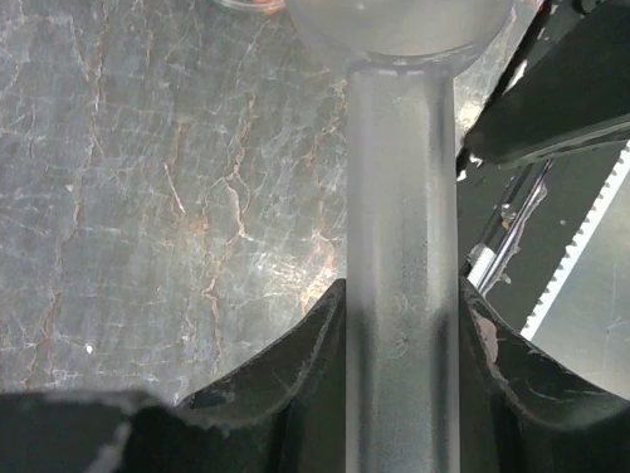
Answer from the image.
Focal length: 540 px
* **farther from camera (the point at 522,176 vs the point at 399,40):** the point at 522,176
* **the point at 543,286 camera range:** 41.5 cm
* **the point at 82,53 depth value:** 34.0 cm
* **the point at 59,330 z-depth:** 38.0 cm
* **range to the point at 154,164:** 36.1 cm
